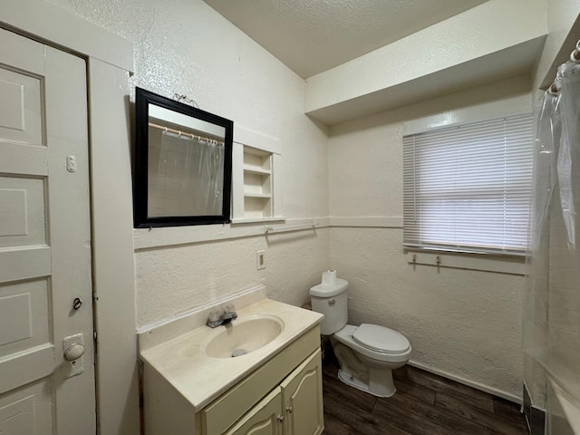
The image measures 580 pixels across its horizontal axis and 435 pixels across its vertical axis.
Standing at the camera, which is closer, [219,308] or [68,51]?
[68,51]

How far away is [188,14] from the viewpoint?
1.19 metres

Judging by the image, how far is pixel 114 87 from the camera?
91 cm

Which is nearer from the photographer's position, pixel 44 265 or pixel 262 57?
pixel 44 265

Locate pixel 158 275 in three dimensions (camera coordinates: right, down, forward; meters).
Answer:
(-0.62, 0.28, 1.07)

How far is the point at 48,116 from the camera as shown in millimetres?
775

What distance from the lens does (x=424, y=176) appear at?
1.84 metres

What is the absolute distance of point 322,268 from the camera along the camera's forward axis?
219cm

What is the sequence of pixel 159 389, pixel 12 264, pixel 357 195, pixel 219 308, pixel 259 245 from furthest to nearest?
pixel 357 195
pixel 259 245
pixel 219 308
pixel 159 389
pixel 12 264

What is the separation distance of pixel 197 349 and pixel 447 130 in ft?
7.21

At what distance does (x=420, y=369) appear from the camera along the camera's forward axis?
1885mm

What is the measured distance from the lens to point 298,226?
1872 mm

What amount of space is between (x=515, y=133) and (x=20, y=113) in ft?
8.30

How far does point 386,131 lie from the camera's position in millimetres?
2010

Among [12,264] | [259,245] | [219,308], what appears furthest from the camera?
[259,245]

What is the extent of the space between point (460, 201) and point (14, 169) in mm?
2388

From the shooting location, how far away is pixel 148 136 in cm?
99

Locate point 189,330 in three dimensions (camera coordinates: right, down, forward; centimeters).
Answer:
(-51, 58, 116)

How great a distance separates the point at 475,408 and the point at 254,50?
2.84m

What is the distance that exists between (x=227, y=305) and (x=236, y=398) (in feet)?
1.77

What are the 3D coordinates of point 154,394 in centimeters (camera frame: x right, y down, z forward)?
(-55, 72, 92)

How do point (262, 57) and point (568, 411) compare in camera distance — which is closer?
point (568, 411)

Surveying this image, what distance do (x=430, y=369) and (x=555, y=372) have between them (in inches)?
37.7
